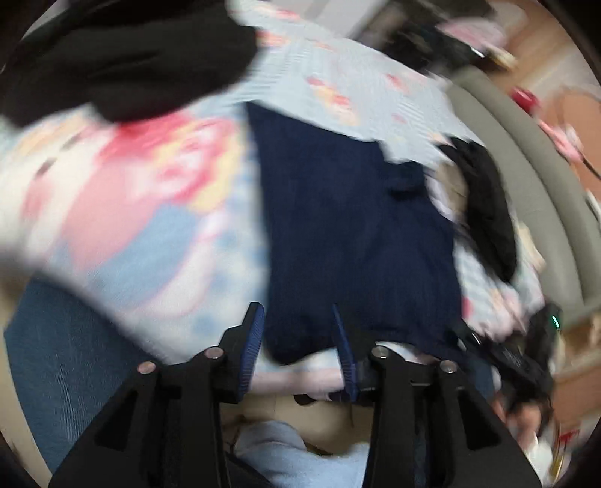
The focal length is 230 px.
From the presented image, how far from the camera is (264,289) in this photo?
145 millimetres

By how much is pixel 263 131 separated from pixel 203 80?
103 millimetres

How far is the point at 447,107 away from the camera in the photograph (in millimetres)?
787

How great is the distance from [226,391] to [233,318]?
0.211 feet

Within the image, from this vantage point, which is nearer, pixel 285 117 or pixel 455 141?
pixel 285 117

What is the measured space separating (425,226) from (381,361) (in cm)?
28.0

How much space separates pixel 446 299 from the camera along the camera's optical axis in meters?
0.250

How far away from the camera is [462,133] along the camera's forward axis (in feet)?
2.289

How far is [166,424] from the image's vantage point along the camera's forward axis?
0.048 meters

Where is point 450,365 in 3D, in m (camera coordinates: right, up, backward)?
(0.054, -0.040, -0.061)

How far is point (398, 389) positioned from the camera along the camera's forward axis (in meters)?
0.054

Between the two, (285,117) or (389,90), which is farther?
(389,90)

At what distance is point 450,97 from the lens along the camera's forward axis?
92.1cm

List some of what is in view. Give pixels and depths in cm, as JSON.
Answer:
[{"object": "navy blue garment", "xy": [357, 233], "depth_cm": 21.0}]

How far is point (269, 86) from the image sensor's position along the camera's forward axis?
24.7 centimetres

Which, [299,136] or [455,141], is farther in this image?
[455,141]

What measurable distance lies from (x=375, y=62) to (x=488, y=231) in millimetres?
794

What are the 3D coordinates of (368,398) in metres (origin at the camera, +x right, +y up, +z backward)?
(0.023, -0.047, -0.060)
